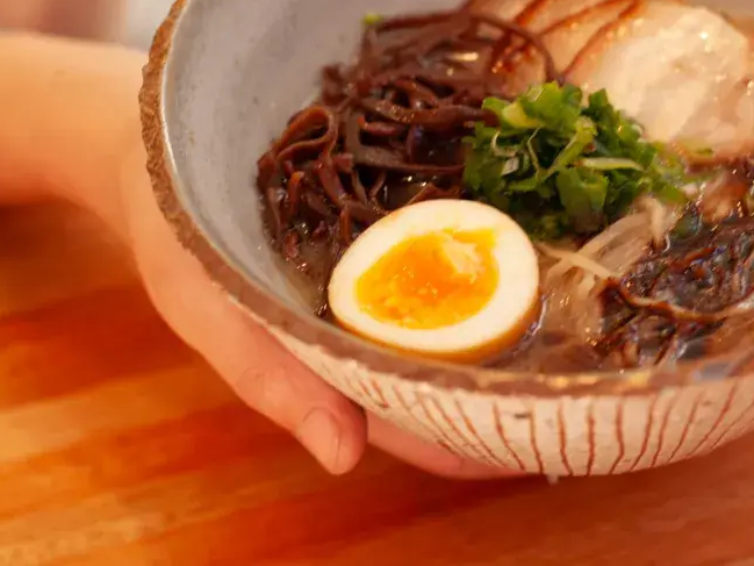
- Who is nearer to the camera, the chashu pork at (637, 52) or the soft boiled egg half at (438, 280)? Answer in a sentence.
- It's the soft boiled egg half.
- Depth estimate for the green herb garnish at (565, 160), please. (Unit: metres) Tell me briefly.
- About 0.392 metres.
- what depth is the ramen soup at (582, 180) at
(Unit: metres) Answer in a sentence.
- I'd estimate 0.391 metres.
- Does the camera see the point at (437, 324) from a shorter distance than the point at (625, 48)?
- Yes.
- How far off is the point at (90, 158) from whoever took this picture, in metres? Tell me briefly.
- Somewhere near 0.443 metres.
